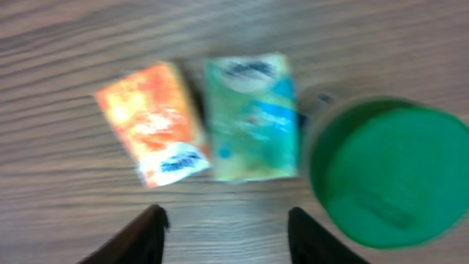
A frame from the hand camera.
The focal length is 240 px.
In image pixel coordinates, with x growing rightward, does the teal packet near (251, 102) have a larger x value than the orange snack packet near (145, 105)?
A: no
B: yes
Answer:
B
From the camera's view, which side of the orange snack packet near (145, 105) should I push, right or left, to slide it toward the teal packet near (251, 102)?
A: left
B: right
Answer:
A
